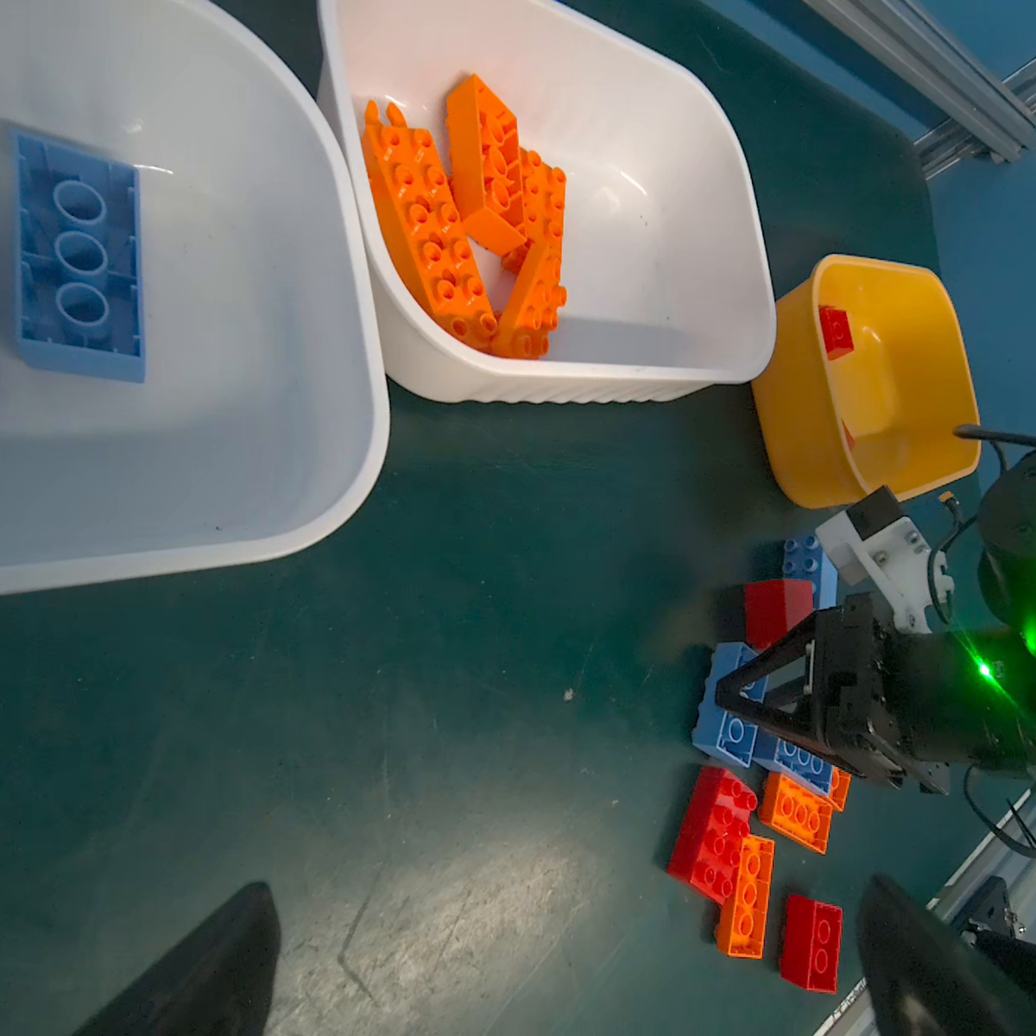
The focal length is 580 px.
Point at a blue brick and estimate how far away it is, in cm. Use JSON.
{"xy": [79, 307], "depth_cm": 18.6}
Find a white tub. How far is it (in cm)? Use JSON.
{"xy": [666, 318], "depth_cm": 37.5}
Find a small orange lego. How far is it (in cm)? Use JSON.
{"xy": [742, 925], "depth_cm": 34.4}
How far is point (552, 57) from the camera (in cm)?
28.8
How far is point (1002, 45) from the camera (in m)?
0.580
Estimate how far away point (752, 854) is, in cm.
35.5
